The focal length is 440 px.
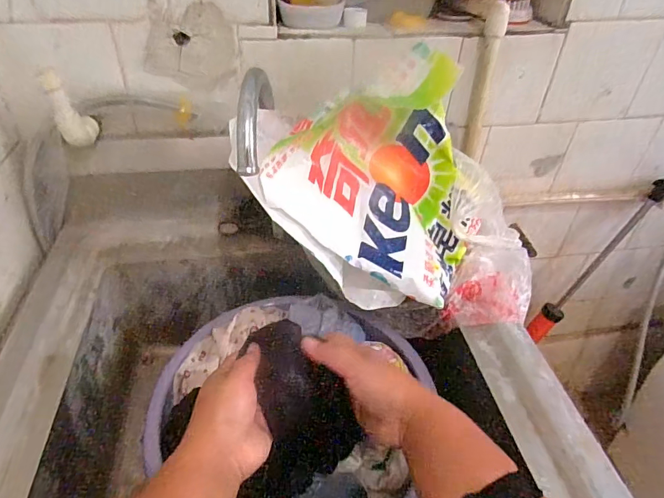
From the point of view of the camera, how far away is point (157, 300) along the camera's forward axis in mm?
656

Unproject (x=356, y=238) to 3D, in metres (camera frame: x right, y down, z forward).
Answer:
(0.029, -0.013, 0.536)

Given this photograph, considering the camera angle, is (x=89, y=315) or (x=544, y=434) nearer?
(x=544, y=434)

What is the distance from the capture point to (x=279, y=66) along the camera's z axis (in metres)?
0.581

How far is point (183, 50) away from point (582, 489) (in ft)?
2.119

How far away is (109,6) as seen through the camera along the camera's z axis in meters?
0.514

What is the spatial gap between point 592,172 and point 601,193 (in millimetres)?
58

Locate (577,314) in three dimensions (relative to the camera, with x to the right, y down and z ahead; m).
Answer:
(0.601, 0.159, 1.093)

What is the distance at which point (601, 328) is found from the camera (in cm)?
106.8

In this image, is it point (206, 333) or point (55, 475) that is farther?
point (206, 333)

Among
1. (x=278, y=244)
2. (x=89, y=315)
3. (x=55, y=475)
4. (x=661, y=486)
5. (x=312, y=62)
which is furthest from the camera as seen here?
(x=661, y=486)

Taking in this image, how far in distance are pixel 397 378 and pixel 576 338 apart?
3.047ft

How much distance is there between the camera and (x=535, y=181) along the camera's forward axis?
2.509ft

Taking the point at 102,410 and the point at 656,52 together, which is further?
the point at 656,52

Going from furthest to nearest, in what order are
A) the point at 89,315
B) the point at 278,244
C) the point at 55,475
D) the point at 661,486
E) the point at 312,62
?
the point at 661,486, the point at 278,244, the point at 312,62, the point at 89,315, the point at 55,475

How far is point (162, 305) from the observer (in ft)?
2.179

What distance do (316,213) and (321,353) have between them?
0.176 meters

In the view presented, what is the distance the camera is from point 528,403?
463 mm

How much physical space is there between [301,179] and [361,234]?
10.0 centimetres

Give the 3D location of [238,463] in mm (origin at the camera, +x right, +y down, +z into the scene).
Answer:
(-75, 172, 354)

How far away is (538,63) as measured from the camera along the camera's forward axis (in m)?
0.626

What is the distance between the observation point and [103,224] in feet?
2.058

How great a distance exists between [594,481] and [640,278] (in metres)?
0.702
